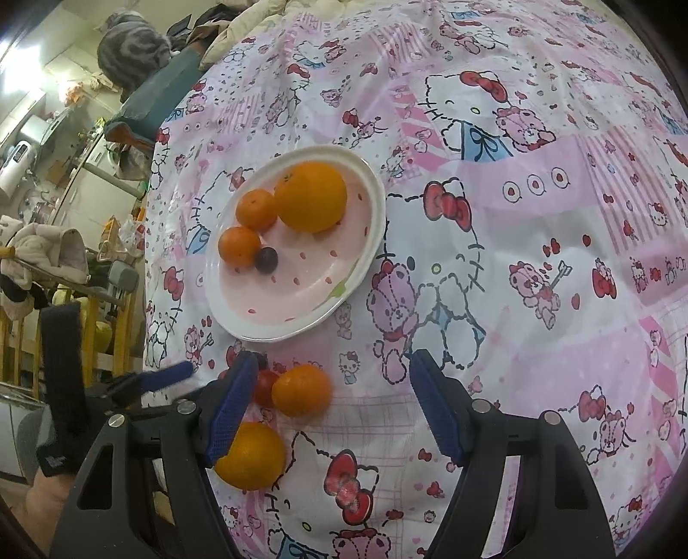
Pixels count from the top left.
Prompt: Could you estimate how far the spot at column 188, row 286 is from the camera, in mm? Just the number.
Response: 282

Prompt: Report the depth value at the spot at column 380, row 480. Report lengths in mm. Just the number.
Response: 135

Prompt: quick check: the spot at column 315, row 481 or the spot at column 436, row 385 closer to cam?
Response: spot at column 436, row 385

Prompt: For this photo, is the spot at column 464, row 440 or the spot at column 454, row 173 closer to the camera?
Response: spot at column 464, row 440

